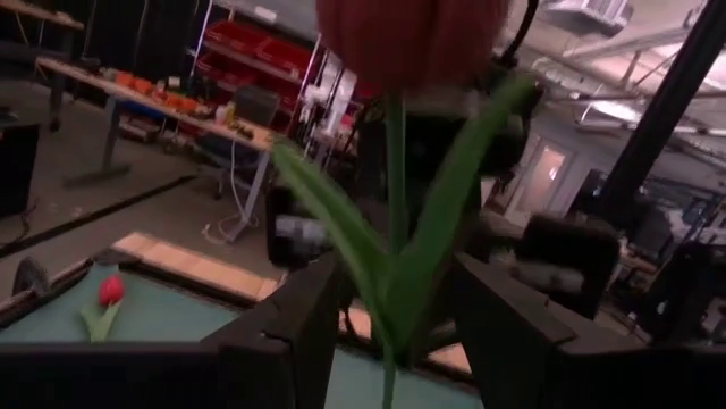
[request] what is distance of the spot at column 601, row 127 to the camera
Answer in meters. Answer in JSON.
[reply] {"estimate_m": 4.98}
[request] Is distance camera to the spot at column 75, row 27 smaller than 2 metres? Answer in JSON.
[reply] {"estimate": false}
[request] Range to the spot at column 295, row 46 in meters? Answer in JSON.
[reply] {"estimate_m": 4.01}
